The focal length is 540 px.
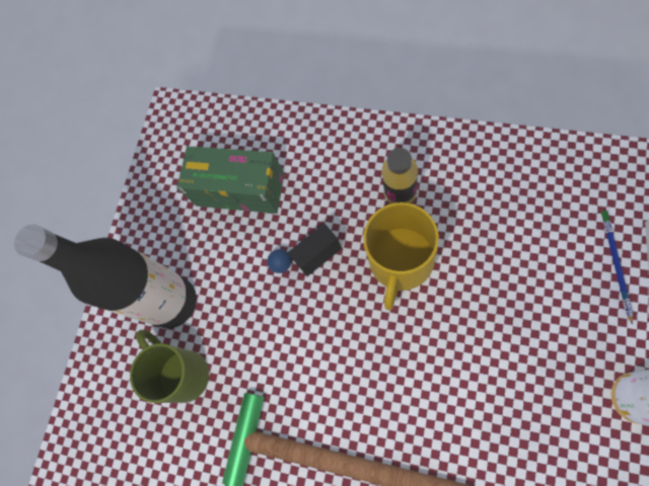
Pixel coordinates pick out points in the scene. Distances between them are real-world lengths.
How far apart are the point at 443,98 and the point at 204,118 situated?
999 millimetres

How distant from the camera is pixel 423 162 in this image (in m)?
0.77

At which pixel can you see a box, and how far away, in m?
(315, 249), 0.699 m

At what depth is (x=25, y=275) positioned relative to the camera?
5.503 feet

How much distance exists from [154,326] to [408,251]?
0.37 m

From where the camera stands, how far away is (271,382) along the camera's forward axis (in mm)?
711

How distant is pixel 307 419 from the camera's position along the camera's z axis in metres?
0.69

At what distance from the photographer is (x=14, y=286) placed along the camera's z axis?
1.67 meters

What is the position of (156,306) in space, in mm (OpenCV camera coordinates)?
(-203, 77, 655)

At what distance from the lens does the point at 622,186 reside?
716mm

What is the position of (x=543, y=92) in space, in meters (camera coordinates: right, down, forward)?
(0.646, -0.445, 1.597)

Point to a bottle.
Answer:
(400, 176)

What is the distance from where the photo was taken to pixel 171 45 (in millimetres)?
1848

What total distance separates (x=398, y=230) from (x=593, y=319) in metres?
0.27

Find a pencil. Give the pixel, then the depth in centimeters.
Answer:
(618, 265), 68.1 centimeters

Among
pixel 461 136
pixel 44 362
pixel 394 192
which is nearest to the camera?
pixel 394 192

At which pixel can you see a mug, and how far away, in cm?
[401,247], 73.3 cm

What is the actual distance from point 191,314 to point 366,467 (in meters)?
0.31

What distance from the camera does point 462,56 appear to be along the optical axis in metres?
1.67

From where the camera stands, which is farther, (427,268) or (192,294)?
(192,294)

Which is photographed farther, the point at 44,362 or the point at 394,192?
the point at 44,362
